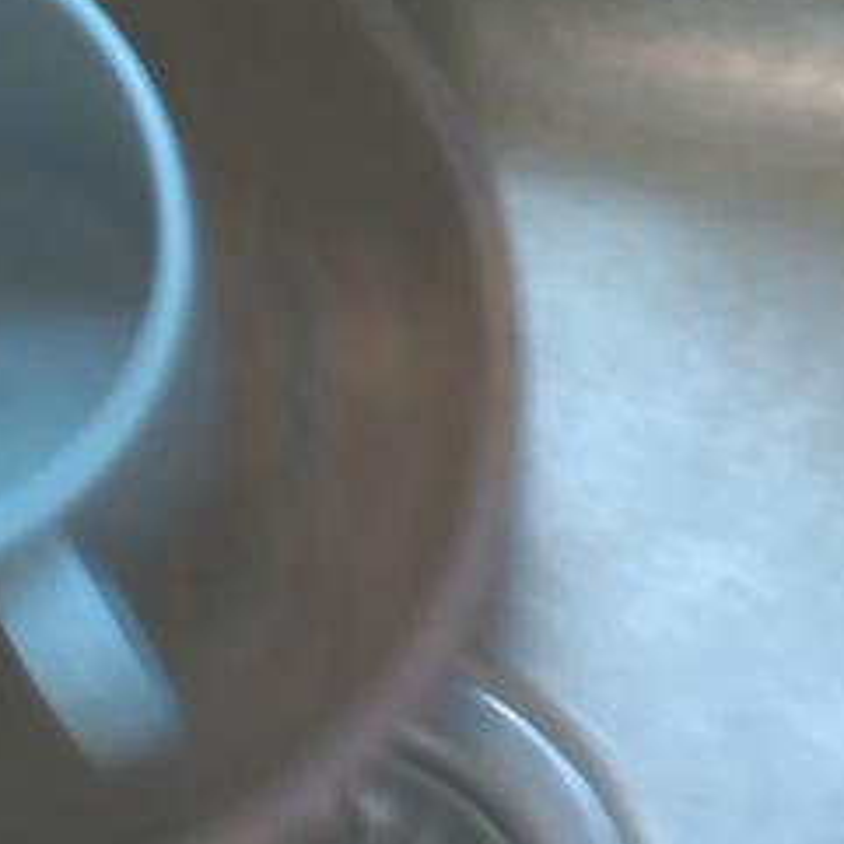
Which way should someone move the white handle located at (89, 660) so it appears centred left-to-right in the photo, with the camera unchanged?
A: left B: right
B
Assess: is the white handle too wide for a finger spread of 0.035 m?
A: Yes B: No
B
